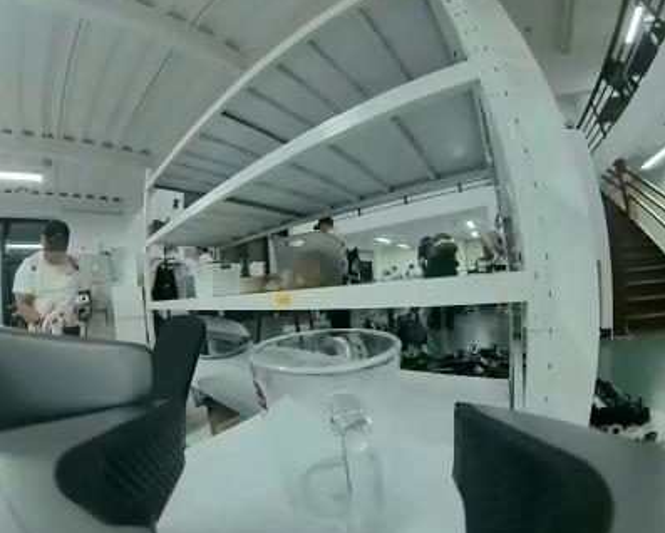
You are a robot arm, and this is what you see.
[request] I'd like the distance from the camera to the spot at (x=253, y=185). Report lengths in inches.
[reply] 35.5in or so.
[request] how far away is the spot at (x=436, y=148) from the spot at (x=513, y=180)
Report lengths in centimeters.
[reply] ~44.0cm
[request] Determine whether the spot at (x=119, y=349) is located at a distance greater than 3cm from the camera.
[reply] Yep
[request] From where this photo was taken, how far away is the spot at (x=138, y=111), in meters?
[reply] About 1.911m from the camera.
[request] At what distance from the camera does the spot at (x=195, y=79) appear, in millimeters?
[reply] Depth: 1757mm.
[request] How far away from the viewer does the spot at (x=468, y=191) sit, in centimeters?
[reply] It's 512.9cm away.
